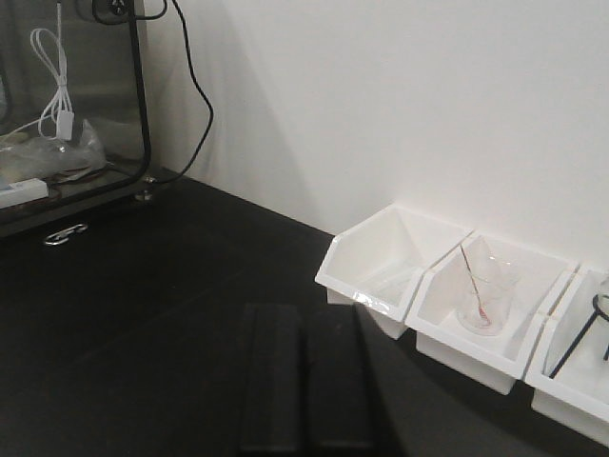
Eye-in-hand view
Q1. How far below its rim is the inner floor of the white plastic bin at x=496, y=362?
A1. approximately 11 centimeters

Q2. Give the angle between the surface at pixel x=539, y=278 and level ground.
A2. approximately 73°

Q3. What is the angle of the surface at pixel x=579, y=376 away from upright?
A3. approximately 86°

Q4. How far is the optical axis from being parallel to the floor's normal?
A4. approximately 63°

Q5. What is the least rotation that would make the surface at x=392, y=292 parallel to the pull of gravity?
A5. approximately 85°

